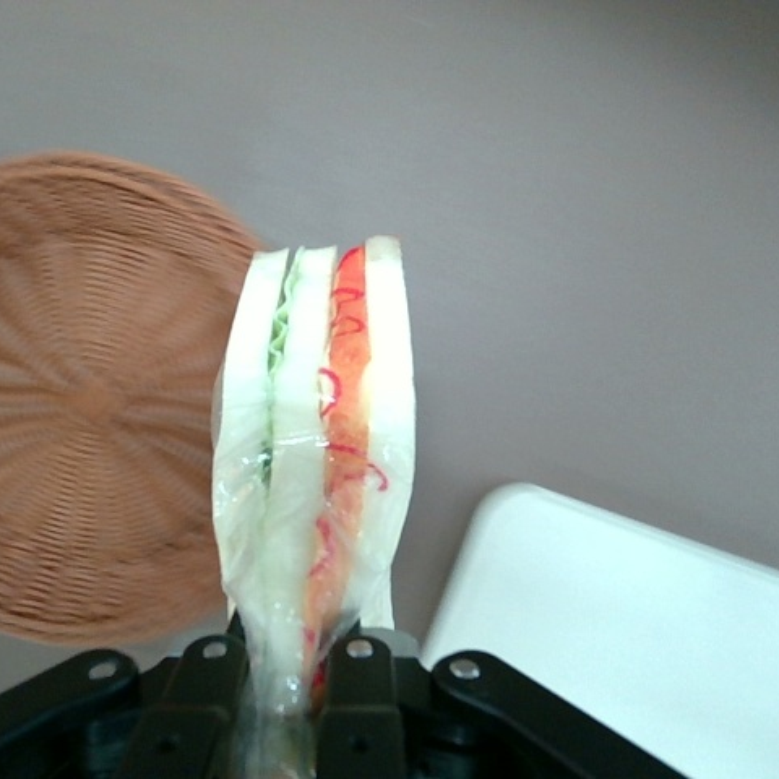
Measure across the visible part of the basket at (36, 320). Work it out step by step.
Real size ≈ 28.8 cm
Opposite edges: (14, 634), (60, 152)
Size in pixels = sqrt((60 - 14)^2 + (634 - 152)^2) = 484 px
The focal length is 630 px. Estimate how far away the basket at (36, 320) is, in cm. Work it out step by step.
Depth = focal length * real size / size in pixels = 630 * 28.8 / 484 = 37.5 cm
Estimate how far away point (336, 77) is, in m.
0.410
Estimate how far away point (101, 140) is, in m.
0.409
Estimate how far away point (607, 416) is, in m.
0.435
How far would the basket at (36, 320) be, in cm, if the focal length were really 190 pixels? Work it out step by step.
Depth = focal length * real size / size in pixels = 190 * 28.8 / 484 = 11.3 cm
